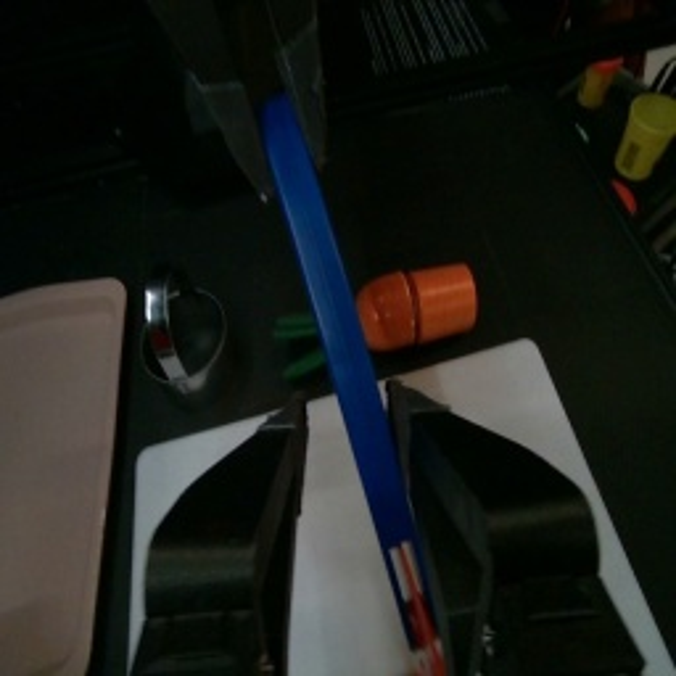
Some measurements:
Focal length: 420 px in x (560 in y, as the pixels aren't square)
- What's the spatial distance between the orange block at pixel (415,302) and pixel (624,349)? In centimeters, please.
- 14.5 cm
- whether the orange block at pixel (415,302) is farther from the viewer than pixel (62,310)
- no
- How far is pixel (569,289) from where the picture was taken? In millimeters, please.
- 297 mm
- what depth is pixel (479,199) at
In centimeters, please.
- 33.5 cm
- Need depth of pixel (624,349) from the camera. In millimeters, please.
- 276 mm
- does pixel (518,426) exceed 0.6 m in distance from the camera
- no
